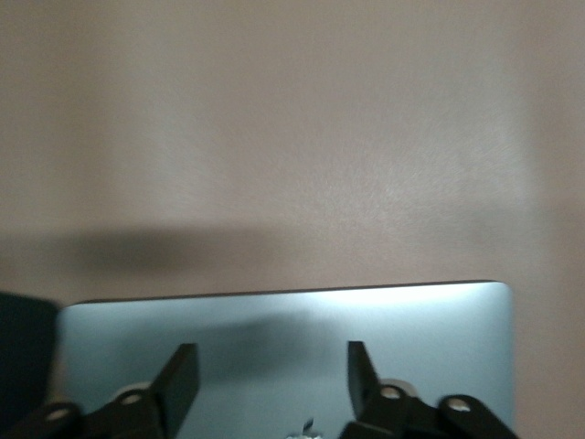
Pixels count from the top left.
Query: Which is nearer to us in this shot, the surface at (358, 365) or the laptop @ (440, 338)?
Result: That's the surface at (358, 365).
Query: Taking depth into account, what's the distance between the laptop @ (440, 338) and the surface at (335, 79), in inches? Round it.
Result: It's about 8 in.
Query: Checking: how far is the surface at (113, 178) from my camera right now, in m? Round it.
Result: It's about 0.23 m away.
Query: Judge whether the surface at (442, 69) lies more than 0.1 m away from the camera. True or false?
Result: True.
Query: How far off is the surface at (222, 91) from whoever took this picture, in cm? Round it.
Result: 24 cm or so.
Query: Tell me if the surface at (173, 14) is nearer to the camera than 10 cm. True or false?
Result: False.
